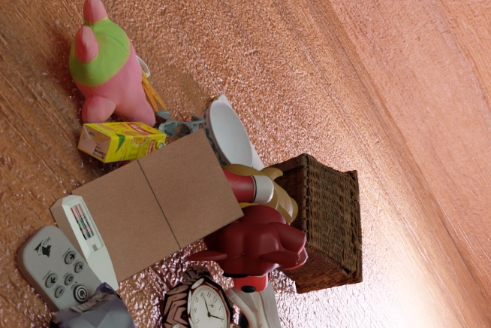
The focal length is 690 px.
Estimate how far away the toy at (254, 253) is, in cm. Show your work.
Opposite edges: (187, 259), (305, 237)
Physical span ≈ 18.2 cm
Span in pixels = √((305 - 187)² + (259 - 237)²) = 120 px
Depth = focal length · physical span / span in pixels = 690 · 18.2 / 120 = 104.7 cm
